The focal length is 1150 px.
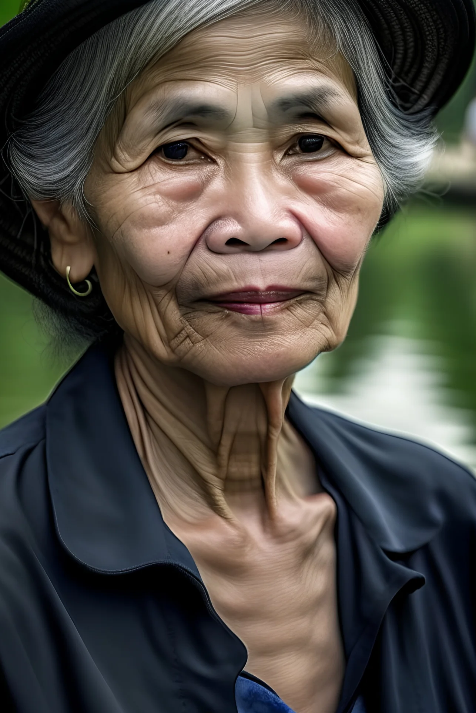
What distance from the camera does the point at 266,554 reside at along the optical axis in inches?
67.8

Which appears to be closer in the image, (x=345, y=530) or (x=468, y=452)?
(x=345, y=530)

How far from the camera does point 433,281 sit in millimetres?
11416

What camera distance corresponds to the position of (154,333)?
159 cm

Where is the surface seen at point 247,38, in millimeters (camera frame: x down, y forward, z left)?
(-412, 1471, -12)

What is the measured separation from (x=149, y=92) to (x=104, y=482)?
1.74ft

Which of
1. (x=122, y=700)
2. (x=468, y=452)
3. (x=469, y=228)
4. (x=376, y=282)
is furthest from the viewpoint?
(x=469, y=228)

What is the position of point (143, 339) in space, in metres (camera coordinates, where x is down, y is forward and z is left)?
(-0.02, 1.60, 0.13)

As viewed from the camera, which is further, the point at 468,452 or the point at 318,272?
the point at 468,452

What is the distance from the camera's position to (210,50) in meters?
1.46

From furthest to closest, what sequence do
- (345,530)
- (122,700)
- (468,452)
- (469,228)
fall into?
(469,228)
(468,452)
(345,530)
(122,700)

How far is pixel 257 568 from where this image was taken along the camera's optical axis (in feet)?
5.60

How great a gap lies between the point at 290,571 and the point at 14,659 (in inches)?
19.1

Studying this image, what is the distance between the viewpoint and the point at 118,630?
1.47 m

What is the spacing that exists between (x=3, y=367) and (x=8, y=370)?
11cm

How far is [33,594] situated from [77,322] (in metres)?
0.55

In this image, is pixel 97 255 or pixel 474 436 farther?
pixel 474 436

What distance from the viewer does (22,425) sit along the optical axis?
5.52 ft

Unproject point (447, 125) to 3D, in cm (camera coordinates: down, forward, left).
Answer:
(-757, 3743, -687)

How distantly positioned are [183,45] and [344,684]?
0.90 metres

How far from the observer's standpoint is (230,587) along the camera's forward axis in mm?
1675

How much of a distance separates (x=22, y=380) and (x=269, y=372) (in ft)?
18.7

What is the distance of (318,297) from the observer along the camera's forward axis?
5.22ft
